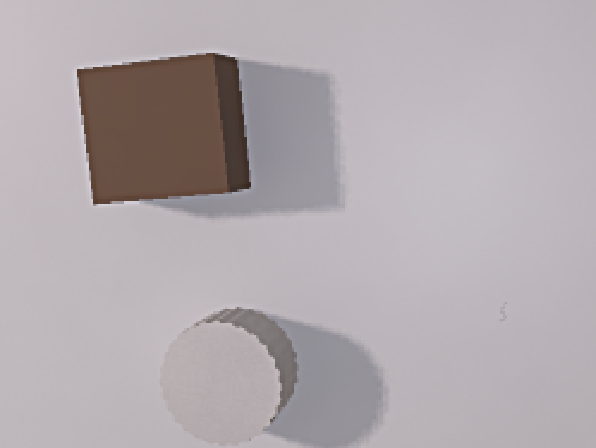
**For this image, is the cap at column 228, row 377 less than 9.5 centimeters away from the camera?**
no

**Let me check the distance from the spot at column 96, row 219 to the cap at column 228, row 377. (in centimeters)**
5.6 centimeters

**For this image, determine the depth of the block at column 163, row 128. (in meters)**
0.185 meters

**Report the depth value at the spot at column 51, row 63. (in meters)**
0.209 meters

